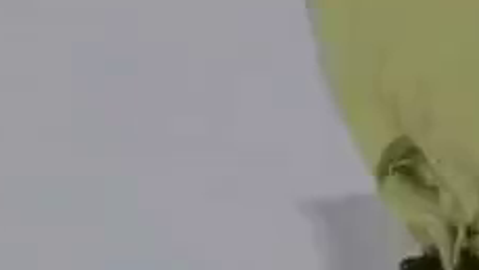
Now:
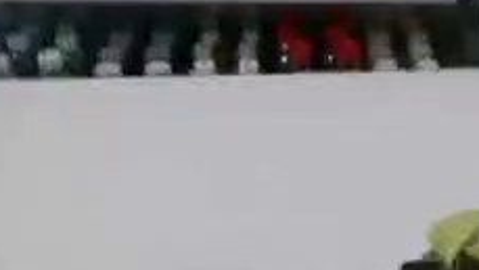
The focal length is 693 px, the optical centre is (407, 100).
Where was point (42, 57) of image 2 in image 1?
out of view
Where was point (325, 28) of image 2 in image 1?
out of view
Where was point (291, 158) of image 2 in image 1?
out of view
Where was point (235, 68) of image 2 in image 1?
out of view
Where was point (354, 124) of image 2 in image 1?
out of view
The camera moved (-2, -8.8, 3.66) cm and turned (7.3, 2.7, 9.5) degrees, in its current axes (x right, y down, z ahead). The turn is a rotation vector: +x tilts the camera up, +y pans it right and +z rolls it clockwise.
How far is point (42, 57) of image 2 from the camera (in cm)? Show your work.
In image 1: out of view, so can't triangulate
Estimated depth ≈ 102.8 cm
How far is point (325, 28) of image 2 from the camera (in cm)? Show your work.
In image 1: out of view, so can't triangulate
Estimated depth ≈ 118.0 cm
